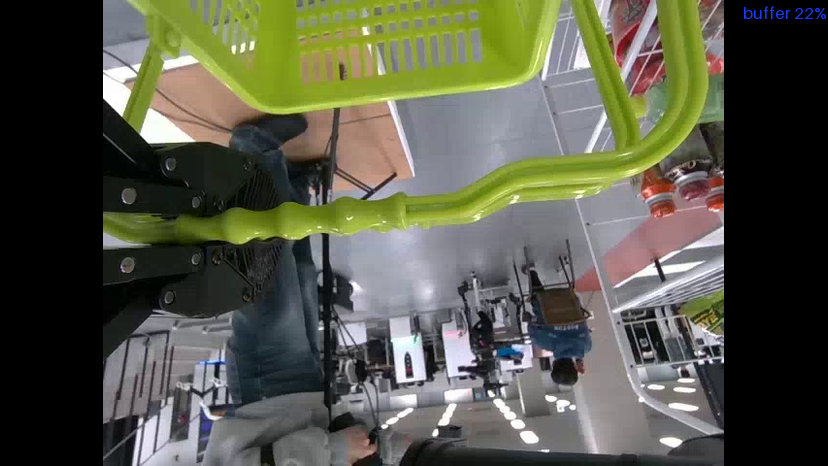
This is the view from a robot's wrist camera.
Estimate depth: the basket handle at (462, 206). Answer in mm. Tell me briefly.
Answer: About 188 mm.
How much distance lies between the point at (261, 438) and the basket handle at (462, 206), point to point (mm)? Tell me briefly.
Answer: It comes to 1087 mm.
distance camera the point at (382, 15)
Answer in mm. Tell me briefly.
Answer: The depth is 388 mm.
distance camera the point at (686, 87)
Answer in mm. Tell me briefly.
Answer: Roughly 181 mm.
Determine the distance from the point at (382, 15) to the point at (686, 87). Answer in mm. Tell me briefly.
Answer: The distance is about 304 mm.
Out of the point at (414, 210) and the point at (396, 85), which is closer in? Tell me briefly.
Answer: It's the point at (414, 210).
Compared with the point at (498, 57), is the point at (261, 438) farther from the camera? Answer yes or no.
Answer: yes
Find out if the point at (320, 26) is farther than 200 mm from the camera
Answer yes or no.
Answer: yes
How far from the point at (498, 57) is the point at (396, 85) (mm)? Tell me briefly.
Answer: About 103 mm apart.
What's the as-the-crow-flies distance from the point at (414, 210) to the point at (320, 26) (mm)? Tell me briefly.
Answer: They're about 310 mm apart.
